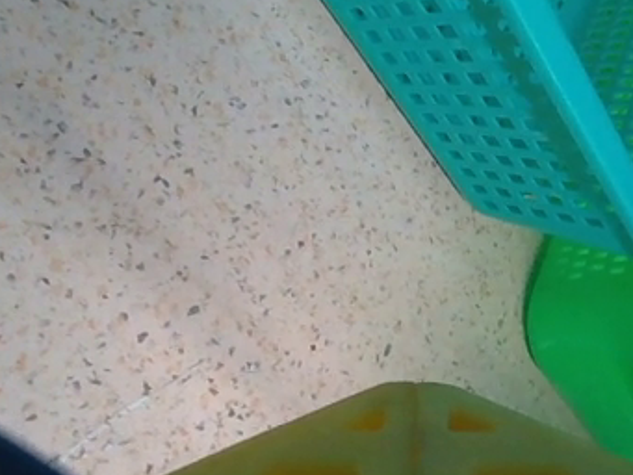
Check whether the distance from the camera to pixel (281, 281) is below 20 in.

Yes

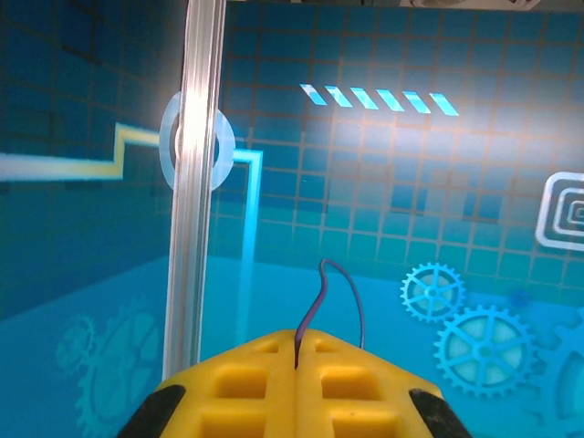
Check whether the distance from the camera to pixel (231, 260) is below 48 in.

Yes

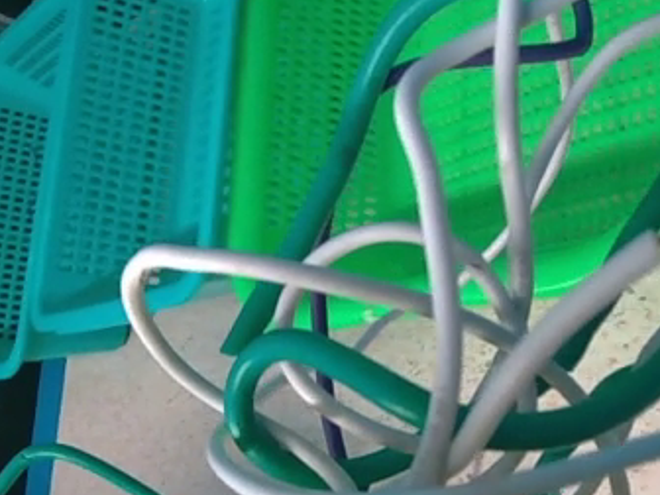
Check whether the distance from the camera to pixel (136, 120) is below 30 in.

Yes

